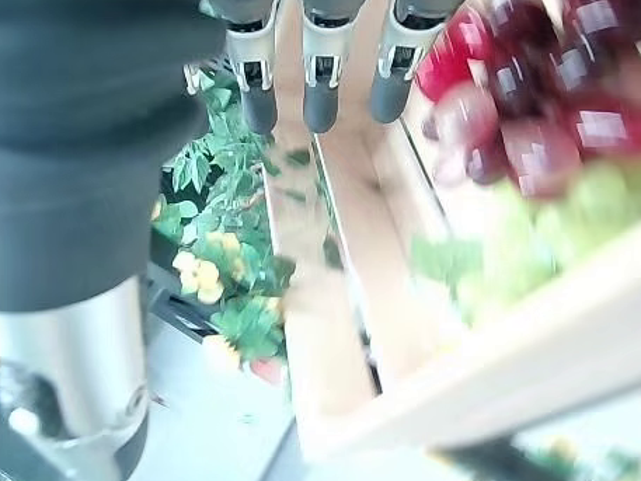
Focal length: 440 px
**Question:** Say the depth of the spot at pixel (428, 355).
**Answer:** 10.3 inches

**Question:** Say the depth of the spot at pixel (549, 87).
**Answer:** 7.2 inches

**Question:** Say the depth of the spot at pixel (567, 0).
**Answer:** 7.3 inches

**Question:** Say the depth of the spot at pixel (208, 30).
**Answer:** 2.4 inches

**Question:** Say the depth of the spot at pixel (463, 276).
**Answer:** 9.9 inches

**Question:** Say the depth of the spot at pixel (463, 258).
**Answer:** 10.0 inches

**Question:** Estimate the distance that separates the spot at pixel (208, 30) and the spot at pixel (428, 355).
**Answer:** 9.2 inches

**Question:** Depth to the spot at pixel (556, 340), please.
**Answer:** 4.8 inches

